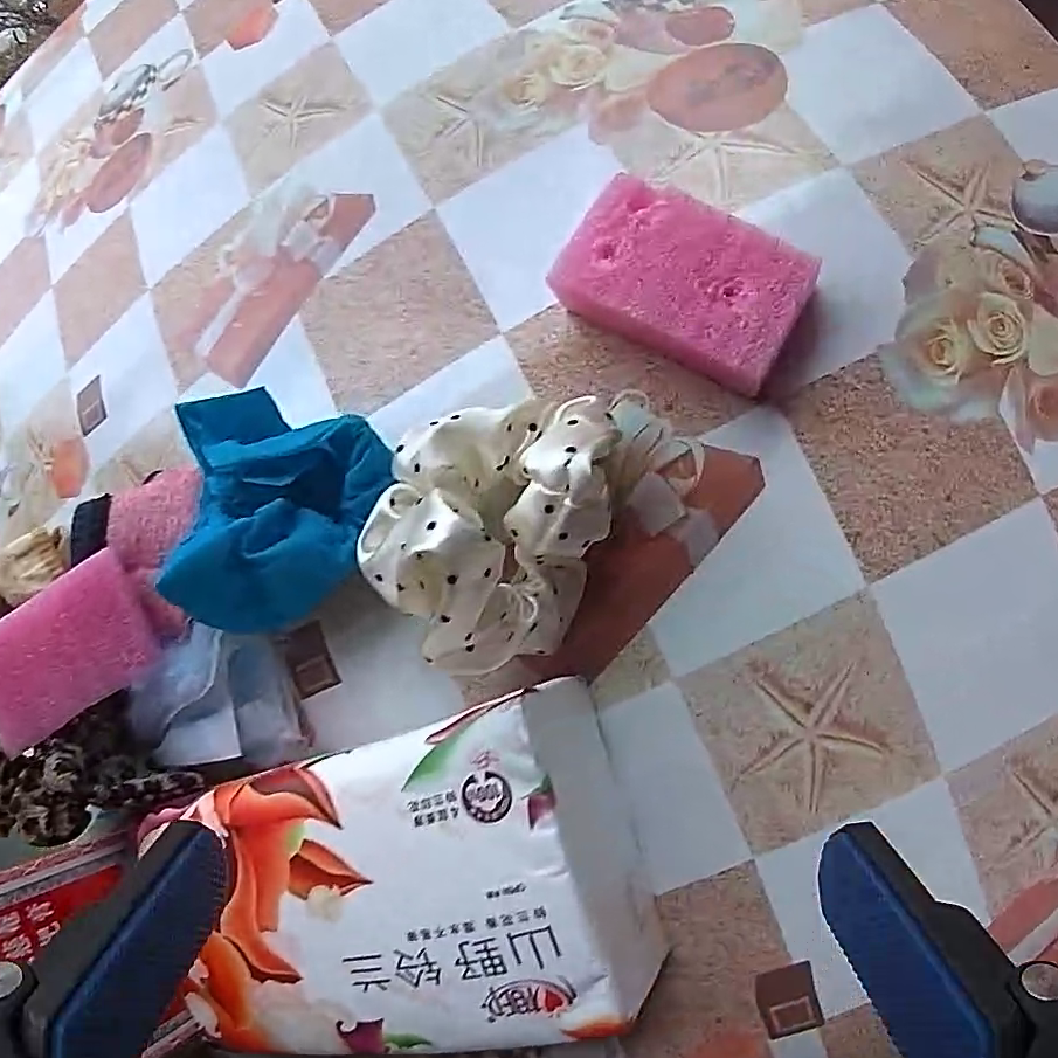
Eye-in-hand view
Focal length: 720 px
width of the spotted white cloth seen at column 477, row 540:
2 inches
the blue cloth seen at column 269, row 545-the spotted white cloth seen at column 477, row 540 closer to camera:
the spotted white cloth
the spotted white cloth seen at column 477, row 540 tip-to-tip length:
3 inches
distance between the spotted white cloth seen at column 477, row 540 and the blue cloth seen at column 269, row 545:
3 inches
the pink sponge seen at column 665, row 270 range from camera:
7 inches
